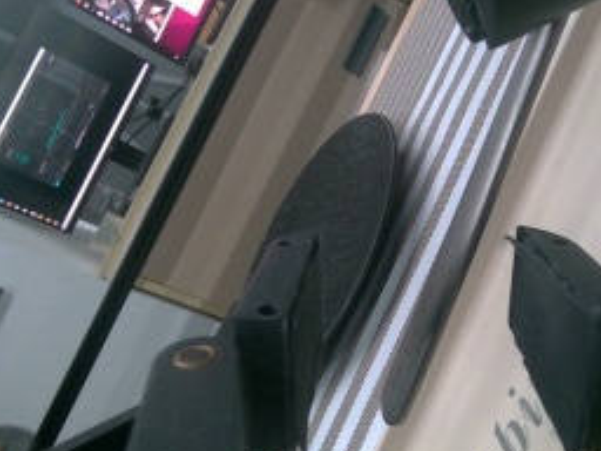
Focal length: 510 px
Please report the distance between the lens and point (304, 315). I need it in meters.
0.09 m
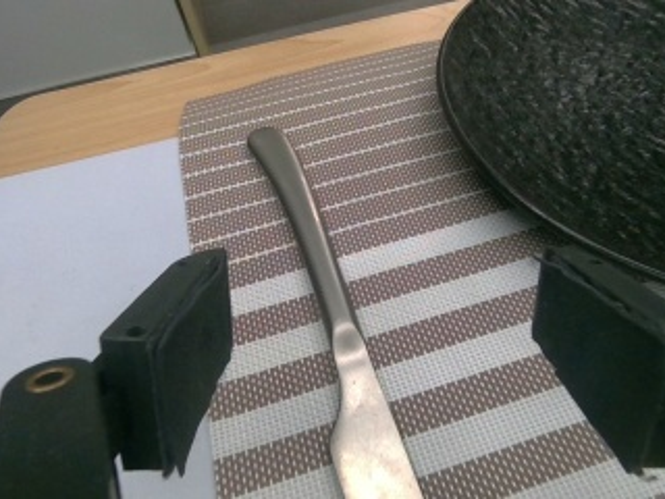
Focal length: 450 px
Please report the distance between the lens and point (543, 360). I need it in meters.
0.14 m
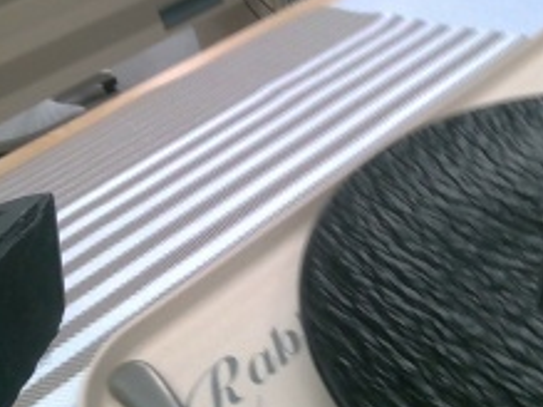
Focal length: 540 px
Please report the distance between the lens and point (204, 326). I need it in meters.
0.23 m
